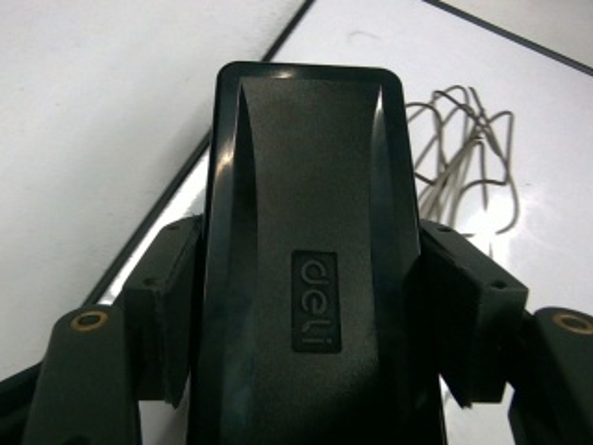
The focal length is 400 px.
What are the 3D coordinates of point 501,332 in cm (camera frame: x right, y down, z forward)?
(3.3, 1.8, 6.8)

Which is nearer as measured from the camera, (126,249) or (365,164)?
(365,164)

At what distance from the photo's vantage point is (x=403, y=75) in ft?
0.498

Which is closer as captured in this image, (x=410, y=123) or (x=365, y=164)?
(x=365, y=164)

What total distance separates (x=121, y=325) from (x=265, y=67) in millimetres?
64

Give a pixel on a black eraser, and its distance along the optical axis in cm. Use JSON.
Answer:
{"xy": [308, 267], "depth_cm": 8.0}

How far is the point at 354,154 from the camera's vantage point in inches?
3.49

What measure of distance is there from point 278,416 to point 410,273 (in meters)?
0.037

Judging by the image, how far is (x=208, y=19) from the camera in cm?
15.4

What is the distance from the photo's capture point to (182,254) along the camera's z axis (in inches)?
3.03

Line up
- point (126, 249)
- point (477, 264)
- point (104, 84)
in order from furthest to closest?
point (104, 84)
point (126, 249)
point (477, 264)

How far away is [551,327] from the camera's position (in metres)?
0.065

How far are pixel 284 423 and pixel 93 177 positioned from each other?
3.76 inches

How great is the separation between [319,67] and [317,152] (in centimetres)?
2.2

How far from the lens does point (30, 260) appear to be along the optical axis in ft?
0.362

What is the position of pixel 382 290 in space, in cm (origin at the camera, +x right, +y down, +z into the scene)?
(1.7, 1.3, 8.0)

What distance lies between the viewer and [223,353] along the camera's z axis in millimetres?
74

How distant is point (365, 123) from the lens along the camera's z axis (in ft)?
0.301
